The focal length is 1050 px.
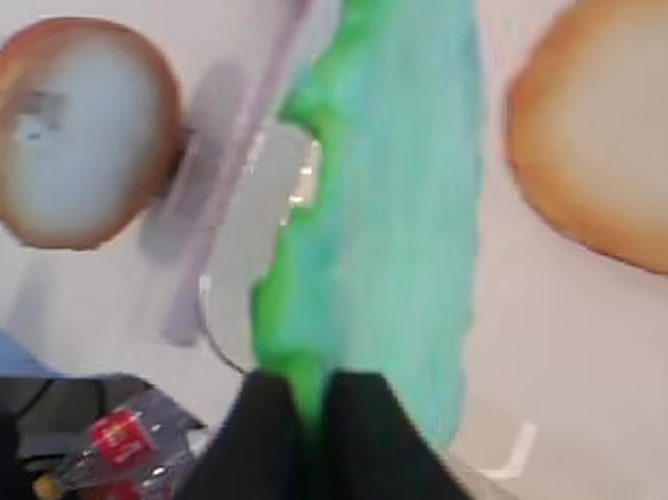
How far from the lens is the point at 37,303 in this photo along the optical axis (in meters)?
0.493

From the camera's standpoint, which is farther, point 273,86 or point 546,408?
point 273,86

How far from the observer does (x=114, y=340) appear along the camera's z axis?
46.2cm

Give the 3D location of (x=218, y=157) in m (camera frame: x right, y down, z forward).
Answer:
(-0.048, -0.038, 0.434)

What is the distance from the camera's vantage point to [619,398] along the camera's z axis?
0.337m

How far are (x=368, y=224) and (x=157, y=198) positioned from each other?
12.95 inches

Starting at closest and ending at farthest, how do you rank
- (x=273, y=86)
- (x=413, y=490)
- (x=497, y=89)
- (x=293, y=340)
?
(x=413, y=490), (x=293, y=340), (x=497, y=89), (x=273, y=86)

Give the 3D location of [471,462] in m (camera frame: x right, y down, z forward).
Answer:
(0.047, 0.073, 0.362)

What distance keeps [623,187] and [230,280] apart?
15.7 centimetres

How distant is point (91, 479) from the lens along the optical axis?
3.849ft

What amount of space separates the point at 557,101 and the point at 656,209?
0.049m

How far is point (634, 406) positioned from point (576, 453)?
25 mm

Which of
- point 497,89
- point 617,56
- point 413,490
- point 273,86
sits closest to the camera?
point 413,490

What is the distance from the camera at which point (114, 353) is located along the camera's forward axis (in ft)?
1.513

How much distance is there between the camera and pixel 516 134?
0.347m

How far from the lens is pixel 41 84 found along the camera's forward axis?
1.243 ft

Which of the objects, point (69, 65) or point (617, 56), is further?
point (69, 65)

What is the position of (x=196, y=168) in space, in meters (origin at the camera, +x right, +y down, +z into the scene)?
(-0.058, -0.034, 0.439)

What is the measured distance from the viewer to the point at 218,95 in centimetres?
44.5

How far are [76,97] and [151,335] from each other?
111mm

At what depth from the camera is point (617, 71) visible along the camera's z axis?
1.089 feet

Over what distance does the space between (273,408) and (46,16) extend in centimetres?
44.8
